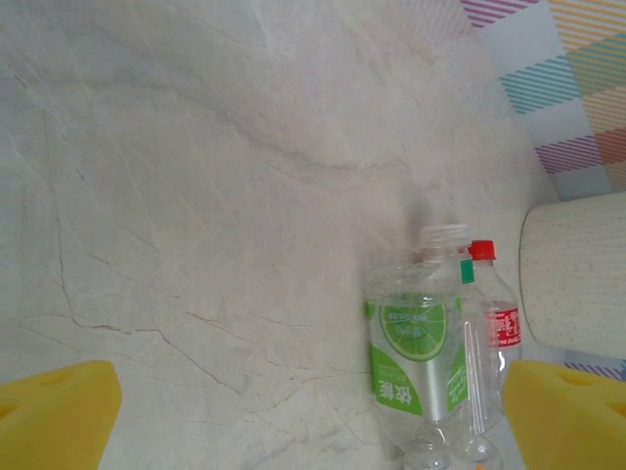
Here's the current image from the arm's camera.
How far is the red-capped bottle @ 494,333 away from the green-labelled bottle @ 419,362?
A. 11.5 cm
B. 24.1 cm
A.
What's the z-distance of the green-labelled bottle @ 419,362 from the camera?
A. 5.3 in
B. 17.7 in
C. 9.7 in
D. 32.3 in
C.
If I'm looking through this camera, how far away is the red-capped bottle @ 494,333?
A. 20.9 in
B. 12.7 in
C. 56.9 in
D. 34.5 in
B.
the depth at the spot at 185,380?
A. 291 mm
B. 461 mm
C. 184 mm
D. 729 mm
C.
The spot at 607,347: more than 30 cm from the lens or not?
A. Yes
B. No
A.
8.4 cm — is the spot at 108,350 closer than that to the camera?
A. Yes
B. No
B.
